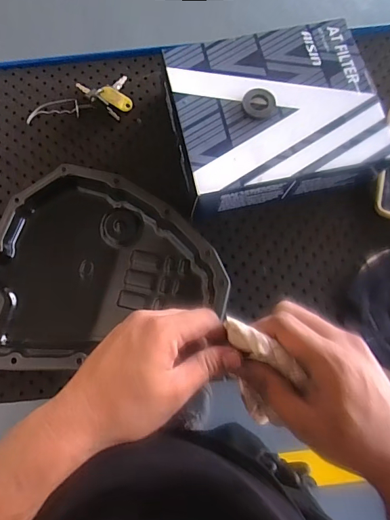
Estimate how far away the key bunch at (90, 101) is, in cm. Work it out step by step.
Endpoints: (26, 119), (133, 101)
Actual span ~ 15.0 cm
Span in pixels = sqrt((133 - 26)**2 + (119 - 101)**2) = 109 px
Focal length ~ 390 px
Distance from the camera = focal length * actual span / span in pixels = 390 * 15.0 / 109 = 53.7 cm
